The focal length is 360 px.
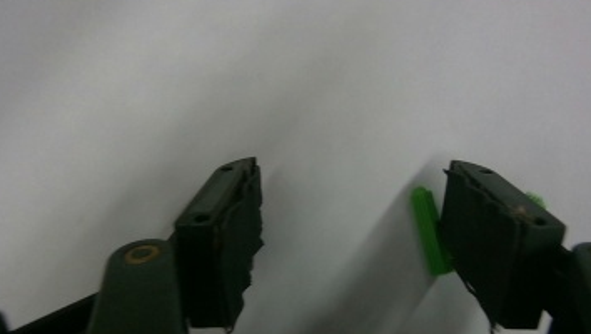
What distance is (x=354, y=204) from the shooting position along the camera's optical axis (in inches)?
4.28

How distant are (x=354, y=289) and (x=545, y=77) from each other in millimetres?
92

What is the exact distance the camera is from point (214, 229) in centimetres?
6.7

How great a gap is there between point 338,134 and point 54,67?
0.095 meters

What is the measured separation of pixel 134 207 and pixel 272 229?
0.042 m

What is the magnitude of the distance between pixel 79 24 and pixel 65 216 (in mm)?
64

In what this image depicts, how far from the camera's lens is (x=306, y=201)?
0.110 metres

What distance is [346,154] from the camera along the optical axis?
0.112 meters

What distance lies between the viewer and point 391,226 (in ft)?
0.350

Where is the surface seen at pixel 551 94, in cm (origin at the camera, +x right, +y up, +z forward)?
(8.3, 2.4, 11.3)

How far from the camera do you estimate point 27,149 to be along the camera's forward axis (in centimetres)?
11.7

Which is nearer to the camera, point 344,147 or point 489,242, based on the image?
point 489,242

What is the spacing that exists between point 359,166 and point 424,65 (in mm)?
40

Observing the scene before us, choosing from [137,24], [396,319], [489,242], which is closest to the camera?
[489,242]

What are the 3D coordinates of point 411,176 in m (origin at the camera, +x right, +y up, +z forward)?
(0.036, -0.003, 0.109)

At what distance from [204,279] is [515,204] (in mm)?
61

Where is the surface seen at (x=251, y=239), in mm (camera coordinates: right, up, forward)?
(-10, -17, 85)

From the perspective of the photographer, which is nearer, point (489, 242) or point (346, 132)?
point (489, 242)

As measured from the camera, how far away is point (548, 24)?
11.7 centimetres

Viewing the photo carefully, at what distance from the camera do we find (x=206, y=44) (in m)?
0.122

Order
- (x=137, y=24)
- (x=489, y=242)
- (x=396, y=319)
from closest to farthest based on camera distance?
1. (x=489, y=242)
2. (x=396, y=319)
3. (x=137, y=24)

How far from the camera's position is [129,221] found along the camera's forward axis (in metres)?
0.111
